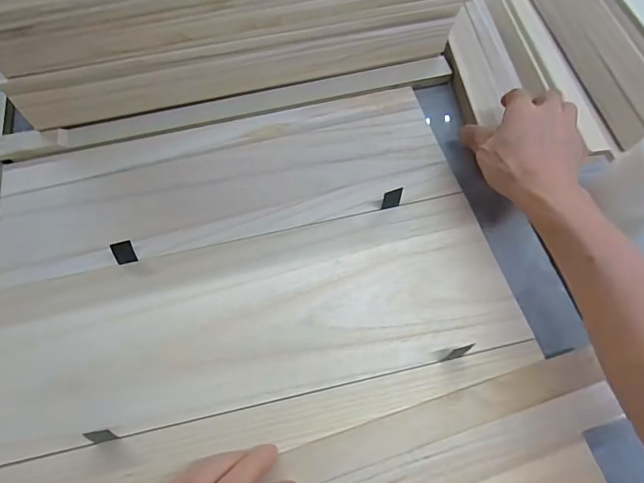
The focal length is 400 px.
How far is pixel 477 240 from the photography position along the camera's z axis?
39.6 centimetres

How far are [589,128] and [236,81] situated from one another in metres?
0.380

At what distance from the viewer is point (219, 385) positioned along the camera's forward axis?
329 mm

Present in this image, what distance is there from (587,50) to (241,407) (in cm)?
53.0

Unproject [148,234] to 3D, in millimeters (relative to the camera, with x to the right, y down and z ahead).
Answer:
(-173, -7, 381)

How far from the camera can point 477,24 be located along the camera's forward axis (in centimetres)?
51.1

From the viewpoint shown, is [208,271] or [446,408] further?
[208,271]

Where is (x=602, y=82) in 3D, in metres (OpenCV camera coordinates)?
(0.303, -0.172, 0.465)

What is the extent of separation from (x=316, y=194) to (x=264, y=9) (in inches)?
7.23

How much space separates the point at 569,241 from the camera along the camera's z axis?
0.987ft

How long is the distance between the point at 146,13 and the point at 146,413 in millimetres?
349

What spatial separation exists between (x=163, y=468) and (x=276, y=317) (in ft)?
0.485

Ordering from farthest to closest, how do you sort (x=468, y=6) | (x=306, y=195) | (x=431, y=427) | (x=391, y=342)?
(x=468, y=6)
(x=306, y=195)
(x=391, y=342)
(x=431, y=427)

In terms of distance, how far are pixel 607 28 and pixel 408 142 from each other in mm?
247

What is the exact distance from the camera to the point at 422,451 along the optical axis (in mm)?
308

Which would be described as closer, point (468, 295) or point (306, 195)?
point (468, 295)

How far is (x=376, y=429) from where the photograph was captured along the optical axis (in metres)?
0.317

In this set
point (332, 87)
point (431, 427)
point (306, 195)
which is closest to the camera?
point (431, 427)

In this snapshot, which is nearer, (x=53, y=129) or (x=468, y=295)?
(x=468, y=295)

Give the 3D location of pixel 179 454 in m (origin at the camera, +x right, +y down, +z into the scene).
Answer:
(-0.114, 0.170, 0.306)

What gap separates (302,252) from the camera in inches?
15.11

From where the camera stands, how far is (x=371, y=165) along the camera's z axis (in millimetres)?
432

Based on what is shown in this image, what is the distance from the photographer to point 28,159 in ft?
1.374
